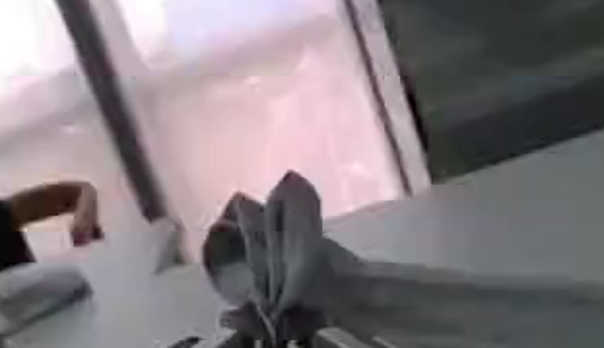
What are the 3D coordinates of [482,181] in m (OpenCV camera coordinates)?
(0.162, 0.007, 0.607)

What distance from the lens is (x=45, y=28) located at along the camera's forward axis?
1699mm

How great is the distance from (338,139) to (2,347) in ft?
4.166

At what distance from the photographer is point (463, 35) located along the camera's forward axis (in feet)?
4.829

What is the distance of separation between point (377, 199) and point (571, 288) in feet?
4.641

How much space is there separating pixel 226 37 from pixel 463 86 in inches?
27.80

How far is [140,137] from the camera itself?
70.10 inches

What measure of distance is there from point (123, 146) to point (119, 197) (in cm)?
16.3

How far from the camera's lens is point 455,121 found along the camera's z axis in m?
1.146

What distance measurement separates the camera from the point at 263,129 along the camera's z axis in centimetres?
175.9

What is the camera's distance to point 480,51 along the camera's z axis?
56.29 inches

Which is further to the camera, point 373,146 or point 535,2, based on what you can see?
point 373,146

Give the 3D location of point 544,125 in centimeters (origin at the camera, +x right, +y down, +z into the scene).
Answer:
(53.8, -11.0, 150.7)

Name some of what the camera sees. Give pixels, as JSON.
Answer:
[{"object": "grey cloth", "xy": [278, 249]}]

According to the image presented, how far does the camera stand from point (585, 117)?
1.507 metres

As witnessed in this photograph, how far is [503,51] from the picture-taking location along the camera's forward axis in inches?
53.87

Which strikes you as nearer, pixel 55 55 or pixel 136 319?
pixel 136 319

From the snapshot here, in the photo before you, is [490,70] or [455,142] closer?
[490,70]
